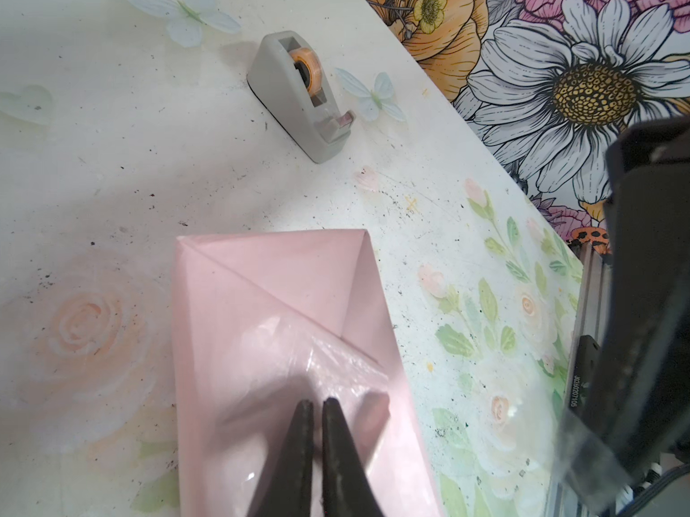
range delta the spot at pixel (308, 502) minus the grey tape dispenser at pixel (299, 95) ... -8in
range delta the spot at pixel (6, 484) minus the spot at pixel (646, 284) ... 2in
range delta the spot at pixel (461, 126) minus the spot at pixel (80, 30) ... 11in
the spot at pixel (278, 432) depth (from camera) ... 4in
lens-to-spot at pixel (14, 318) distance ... 6in
